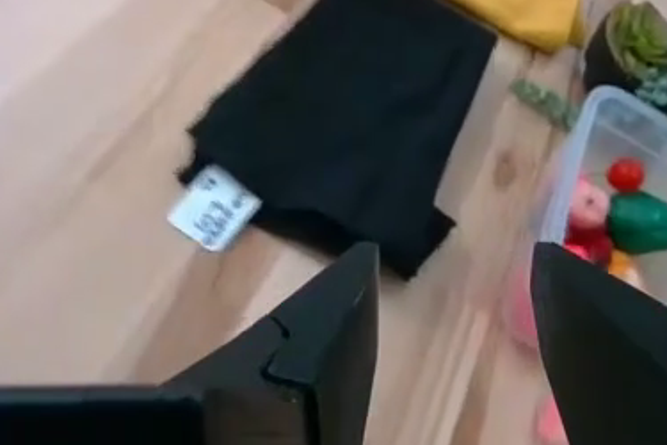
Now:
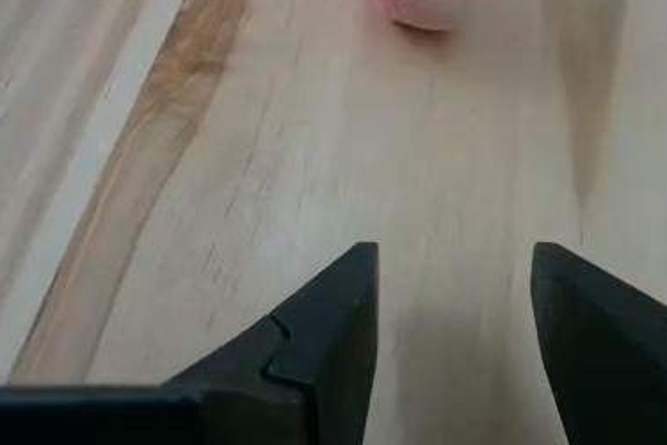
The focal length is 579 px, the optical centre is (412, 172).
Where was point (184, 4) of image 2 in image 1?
[464, 420]
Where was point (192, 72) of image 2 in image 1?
out of view
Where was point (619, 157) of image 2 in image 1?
out of view
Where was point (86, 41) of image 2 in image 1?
[429, 439]
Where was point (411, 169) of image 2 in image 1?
out of view
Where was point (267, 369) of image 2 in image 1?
on the gripper
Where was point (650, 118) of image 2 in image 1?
out of view
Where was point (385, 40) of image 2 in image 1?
out of view
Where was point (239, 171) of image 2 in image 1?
out of view
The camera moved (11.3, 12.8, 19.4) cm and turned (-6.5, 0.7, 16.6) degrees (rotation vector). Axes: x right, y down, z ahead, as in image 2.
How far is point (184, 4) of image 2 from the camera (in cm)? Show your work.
Match in image 1: (464, 420)
Lens distortion: small
Corrected for the turn = (464, 420) rotated by (6.5, -0.7, -16.6) degrees = (512, 323)
Disparity in x = 512 - 184 = 328 px
Pixels from centre = 512 - 412 = 100 px
Depth = (focal length * move right - pixels from centre * move ahead) / disparity = (579 * 11.3 - 100 * 19.4) / 328 = (6542.7 - 1940) / 328 = 4602.7 / 328 = 14.0 cm
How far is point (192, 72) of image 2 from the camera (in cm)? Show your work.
Match in image 1: out of view, so can't triangulate
Estimated depth ~ 13.0 cm
